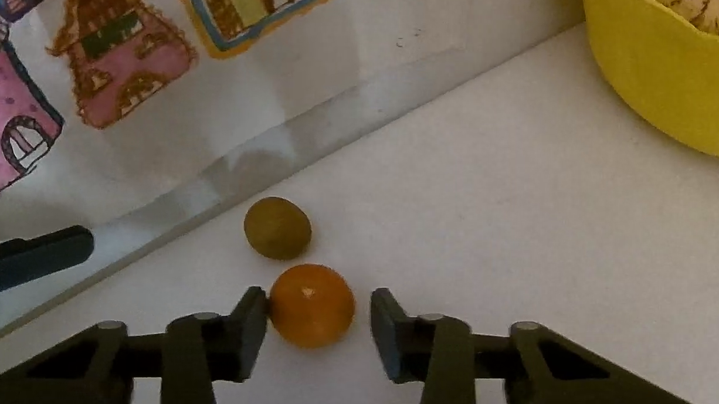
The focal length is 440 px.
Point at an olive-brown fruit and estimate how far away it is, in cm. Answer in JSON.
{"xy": [277, 228], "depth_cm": 18.6}
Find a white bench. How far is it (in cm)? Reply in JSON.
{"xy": [519, 236], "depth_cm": 18.1}
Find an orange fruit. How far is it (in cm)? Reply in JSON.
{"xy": [312, 306], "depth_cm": 15.6}
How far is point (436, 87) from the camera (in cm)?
24.7
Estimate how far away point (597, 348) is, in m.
0.141
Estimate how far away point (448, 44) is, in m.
0.230
